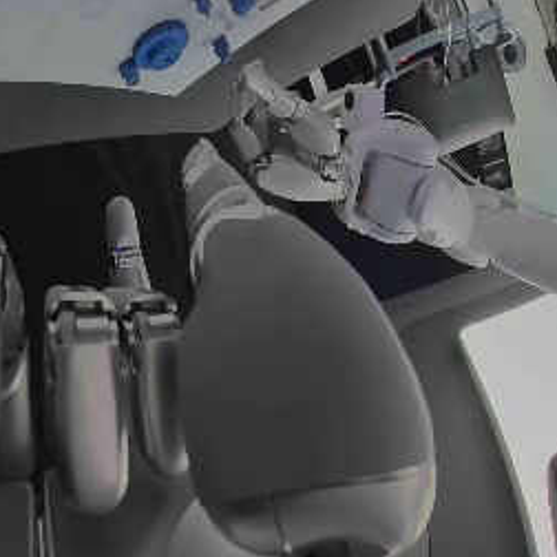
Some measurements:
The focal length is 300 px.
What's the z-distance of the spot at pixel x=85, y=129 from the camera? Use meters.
approx. 0.329 meters
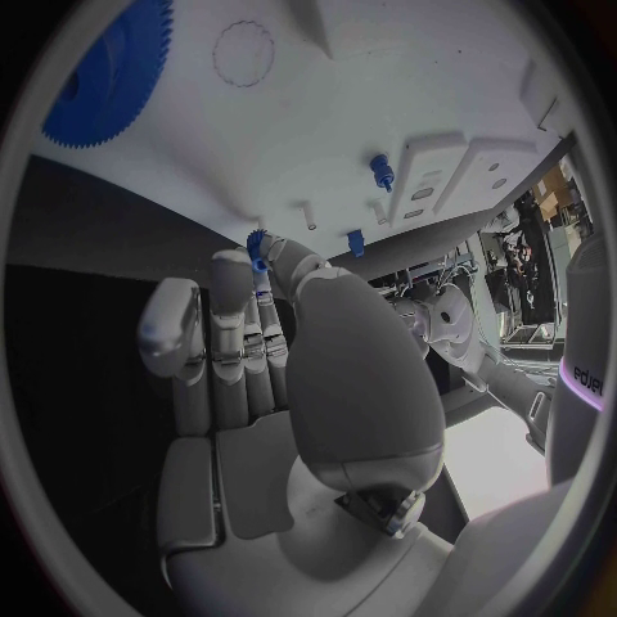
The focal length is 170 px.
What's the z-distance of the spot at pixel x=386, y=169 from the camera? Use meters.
approx. 0.096 meters
